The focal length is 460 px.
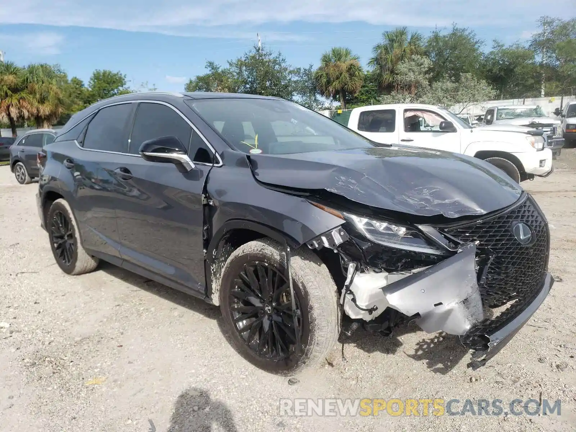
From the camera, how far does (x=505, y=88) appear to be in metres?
42.1

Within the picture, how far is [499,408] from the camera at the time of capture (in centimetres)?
254

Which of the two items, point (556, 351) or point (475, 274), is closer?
point (475, 274)

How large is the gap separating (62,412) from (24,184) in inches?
523

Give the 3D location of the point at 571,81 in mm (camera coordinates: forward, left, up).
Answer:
(38156, -23329, 11079)

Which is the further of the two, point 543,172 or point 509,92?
point 509,92

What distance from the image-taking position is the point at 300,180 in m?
2.60

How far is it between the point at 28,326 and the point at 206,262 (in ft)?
6.02

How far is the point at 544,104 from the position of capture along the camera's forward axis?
91.4 feet

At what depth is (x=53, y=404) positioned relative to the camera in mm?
2746

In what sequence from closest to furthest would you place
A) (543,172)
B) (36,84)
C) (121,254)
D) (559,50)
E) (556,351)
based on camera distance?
(556,351) → (121,254) → (543,172) → (36,84) → (559,50)

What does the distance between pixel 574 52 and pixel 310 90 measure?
2152 centimetres

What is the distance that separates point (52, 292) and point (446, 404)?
376 centimetres

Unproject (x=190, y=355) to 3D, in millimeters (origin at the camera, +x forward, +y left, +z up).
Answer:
(3232, 680, -974)

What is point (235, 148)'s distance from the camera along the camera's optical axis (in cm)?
307

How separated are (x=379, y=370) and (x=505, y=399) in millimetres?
726

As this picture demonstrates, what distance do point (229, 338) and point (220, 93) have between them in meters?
2.08

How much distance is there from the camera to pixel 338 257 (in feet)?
8.79

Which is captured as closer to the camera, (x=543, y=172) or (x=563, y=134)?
(x=543, y=172)

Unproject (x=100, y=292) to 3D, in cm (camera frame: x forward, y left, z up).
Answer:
(449, 181, -74)

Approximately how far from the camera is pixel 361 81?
3716cm

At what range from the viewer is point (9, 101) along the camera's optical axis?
28.5 m

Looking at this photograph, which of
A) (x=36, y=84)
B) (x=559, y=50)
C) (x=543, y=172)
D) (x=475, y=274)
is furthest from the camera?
(x=559, y=50)
